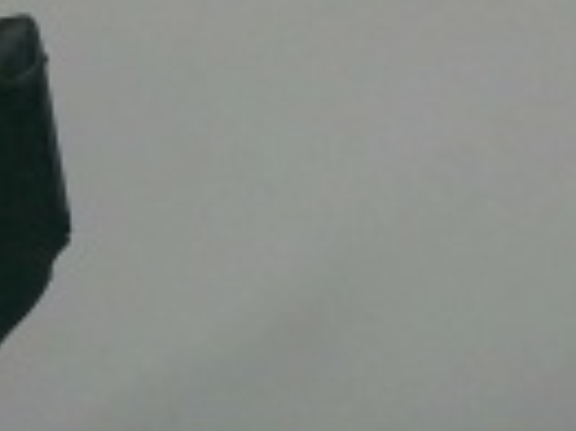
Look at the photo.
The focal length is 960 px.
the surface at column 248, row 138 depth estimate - 23.7 centimetres
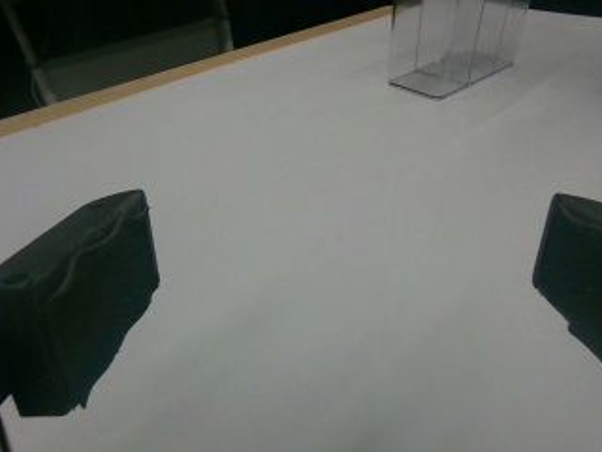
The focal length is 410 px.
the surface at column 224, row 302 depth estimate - 19.7 centimetres
